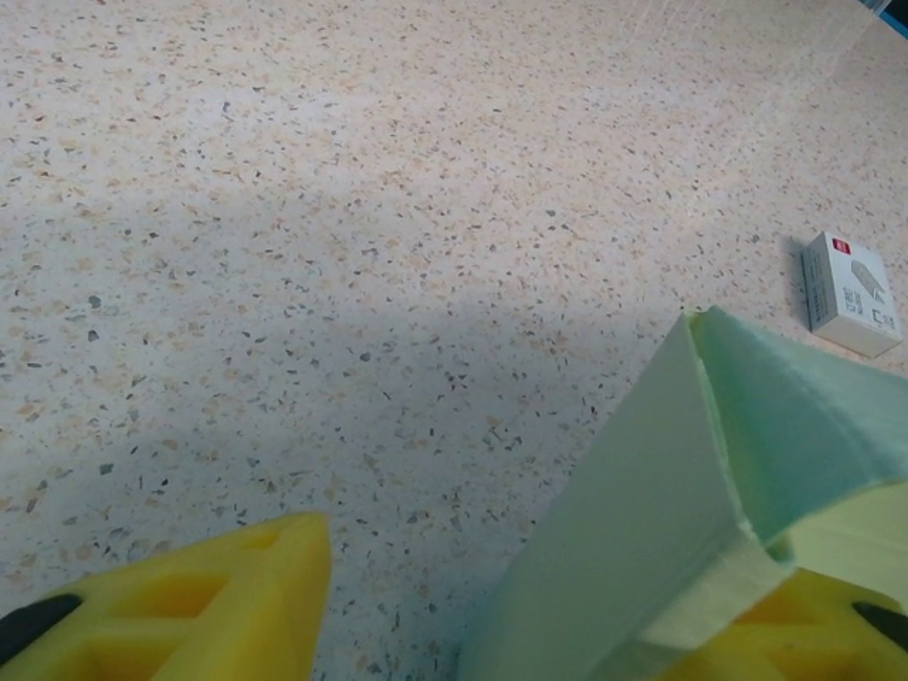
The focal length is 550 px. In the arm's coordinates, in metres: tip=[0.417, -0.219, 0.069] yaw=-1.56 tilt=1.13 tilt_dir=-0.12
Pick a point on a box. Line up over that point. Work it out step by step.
Box: pixel (849, 297)
Spot straight below the gripper: (400, 607)
Offset right in the image ~ 0.179 m
Offset up in the image ~ 0.127 m
Image right, in the arm's axes = (cos(yaw), sin(yaw)) = (cos(-1.56), sin(-1.56)) = (0.011, -1.000)
Image up, in the arm's axes = (-sin(yaw), cos(yaw)) = (1.000, 0.011)
Move = offset right * image right + offset up * image up = 0.179 * (0.011, -1.000) + 0.127 * (1.000, 0.011) = (0.129, -0.178) m
New position = tip + move = (0.417, -0.219) + (0.129, -0.178) = (0.546, -0.397) m
Distance to move = sqrt(0.129**2 + (-0.178)**2) = 0.220 m
Lined up before moving (within 0.02 m)? 0.220 >= 0.02, so no
